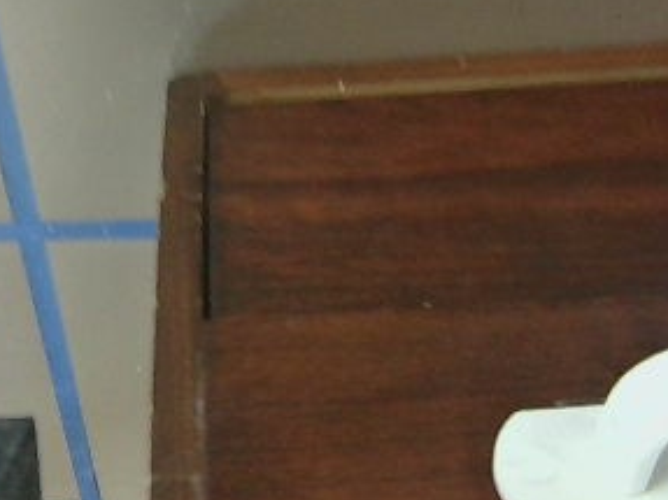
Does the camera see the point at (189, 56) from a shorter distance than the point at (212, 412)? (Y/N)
N
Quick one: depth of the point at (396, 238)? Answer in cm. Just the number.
29
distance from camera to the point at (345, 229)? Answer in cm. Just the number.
30
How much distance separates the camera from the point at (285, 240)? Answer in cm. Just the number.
30
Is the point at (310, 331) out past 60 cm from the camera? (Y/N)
N
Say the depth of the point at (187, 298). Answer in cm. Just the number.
28
